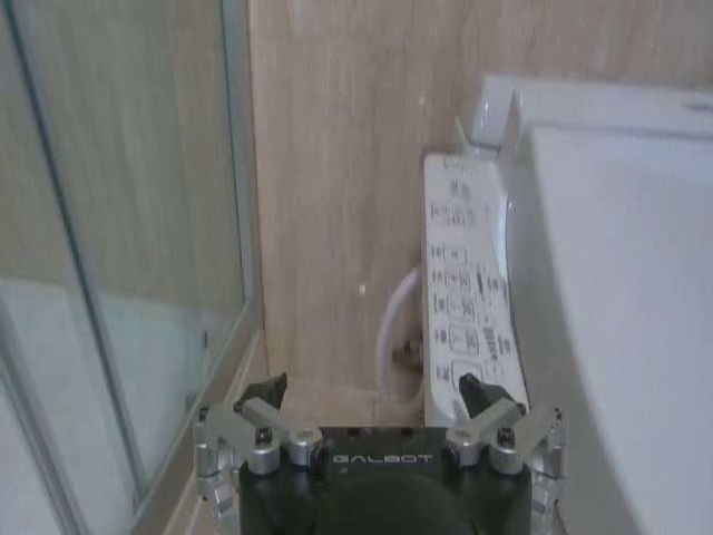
Question: Is it more than 460 mm from the camera to the panel @ (469, 300)?
Answer: No

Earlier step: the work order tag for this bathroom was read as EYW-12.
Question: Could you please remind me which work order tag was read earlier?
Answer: EYW-12

Question: Check which of the lid @ (623, 323) and the surface at (93, 196) is farther from the camera.
Answer: The surface at (93, 196)

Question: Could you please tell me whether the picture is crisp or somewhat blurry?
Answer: Somewhat blurry

Question: Which is at less depth: the surface at (401, 205) or the surface at (26, 420)?
Answer: The surface at (26, 420)

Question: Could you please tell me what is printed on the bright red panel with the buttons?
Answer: The panel is white, not red; it has button labels and small text.

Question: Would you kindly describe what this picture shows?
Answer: A robot gripper marked GALBOT is in a bathroom, near a white toilet with a side control panel, a beige wall and a glass partition.

